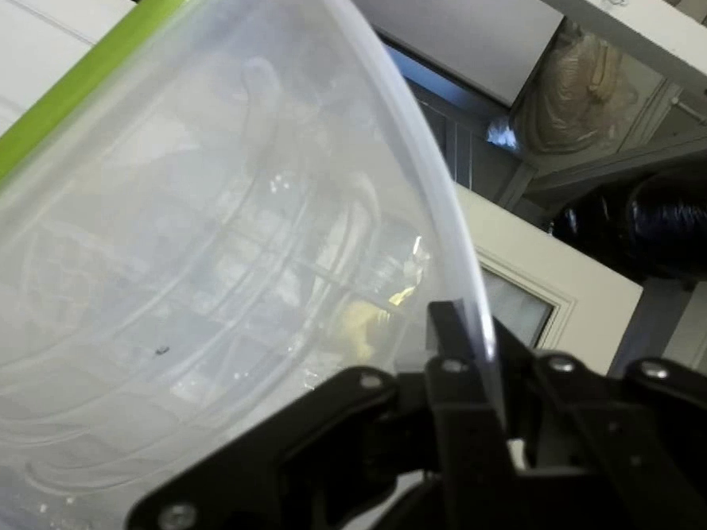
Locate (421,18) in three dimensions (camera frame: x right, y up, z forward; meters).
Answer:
(0.238, 0.867, 2.051)

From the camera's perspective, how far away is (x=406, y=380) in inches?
5.09

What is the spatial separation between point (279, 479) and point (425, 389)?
0.039 metres

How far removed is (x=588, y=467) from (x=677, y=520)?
1.8cm

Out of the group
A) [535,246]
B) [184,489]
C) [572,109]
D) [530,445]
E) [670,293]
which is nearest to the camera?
[184,489]

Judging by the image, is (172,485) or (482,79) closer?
(172,485)

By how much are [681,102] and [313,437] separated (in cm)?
245.8

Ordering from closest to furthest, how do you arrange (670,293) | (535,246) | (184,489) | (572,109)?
(184,489)
(535,246)
(670,293)
(572,109)

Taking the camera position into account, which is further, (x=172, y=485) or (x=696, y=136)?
(x=696, y=136)

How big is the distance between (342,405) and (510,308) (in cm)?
127.5

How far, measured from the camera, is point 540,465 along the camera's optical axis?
0.117m

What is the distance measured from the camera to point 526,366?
5.06 inches

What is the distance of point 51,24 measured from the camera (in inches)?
46.55

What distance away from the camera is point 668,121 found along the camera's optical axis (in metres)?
2.177

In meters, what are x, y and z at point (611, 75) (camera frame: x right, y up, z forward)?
(0.921, 0.677, 2.079)

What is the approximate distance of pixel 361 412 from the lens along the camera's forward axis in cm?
11.1

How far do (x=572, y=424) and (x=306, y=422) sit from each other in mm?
46

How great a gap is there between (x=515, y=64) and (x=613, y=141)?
0.486 meters

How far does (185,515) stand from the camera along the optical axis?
84 millimetres

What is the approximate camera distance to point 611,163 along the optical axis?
2.145m

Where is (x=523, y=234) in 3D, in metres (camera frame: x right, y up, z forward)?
(0.385, 0.068, 1.314)

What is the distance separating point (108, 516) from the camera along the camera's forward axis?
0.692 feet

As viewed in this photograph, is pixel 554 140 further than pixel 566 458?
Yes
